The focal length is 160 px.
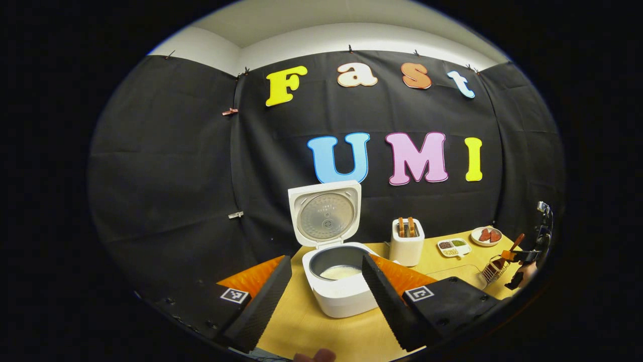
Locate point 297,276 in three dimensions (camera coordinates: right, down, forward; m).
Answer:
(-0.106, 0.425, 0.556)

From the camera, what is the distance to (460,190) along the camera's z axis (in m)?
0.659

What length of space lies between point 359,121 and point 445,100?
0.579 m

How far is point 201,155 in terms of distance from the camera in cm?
66.2

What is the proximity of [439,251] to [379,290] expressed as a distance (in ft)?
2.244

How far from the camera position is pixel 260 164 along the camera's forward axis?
894 millimetres

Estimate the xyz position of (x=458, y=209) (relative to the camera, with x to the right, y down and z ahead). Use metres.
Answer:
(0.777, 0.163, 0.670)

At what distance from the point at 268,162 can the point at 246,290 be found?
0.876m

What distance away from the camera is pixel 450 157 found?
0.662 meters

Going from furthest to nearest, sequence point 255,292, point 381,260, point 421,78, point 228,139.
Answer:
1. point 228,139
2. point 421,78
3. point 381,260
4. point 255,292

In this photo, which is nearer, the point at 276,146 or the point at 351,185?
the point at 351,185

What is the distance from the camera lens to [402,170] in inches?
29.69

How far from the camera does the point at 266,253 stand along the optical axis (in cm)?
93.6

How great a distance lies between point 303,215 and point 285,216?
491 millimetres

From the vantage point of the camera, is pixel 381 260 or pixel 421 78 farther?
pixel 421 78

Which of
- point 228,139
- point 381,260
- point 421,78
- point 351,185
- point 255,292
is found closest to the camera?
point 255,292

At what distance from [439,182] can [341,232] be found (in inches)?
23.97

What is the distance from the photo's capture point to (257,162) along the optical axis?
0.898 meters

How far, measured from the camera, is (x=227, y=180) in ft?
2.759

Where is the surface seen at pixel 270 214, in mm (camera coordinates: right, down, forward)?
(-328, 211, 942)

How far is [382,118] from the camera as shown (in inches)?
29.46

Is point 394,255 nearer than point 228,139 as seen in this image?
Yes

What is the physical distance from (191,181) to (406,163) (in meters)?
1.092
